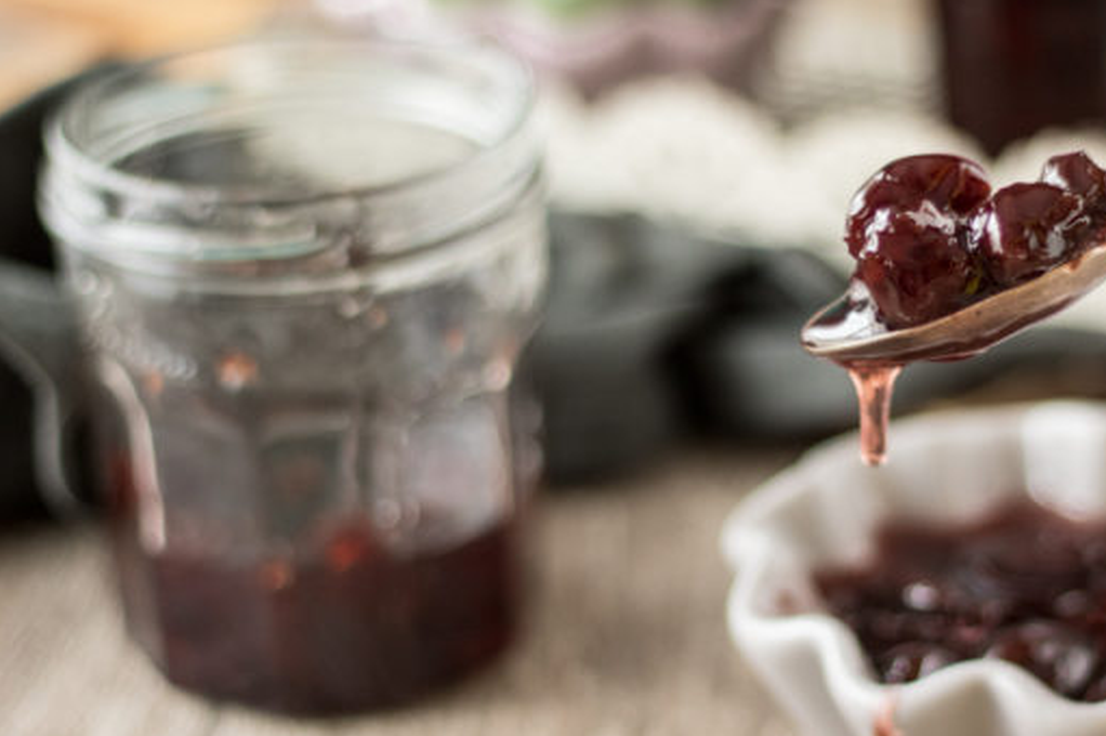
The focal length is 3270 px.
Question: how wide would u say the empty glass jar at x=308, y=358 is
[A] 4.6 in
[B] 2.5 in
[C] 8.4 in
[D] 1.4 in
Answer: [B] 2.5 in

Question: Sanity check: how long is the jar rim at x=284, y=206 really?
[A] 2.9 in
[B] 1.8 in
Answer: [A] 2.9 in

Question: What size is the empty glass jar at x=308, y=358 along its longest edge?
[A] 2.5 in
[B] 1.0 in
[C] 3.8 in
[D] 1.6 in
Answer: [C] 3.8 in

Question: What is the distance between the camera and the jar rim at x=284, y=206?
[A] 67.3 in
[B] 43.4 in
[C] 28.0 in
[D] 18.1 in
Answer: [D] 18.1 in

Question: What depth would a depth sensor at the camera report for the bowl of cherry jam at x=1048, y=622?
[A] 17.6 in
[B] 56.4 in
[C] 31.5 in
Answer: [A] 17.6 in

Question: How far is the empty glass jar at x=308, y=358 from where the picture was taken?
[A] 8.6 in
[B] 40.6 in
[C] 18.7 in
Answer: [C] 18.7 in

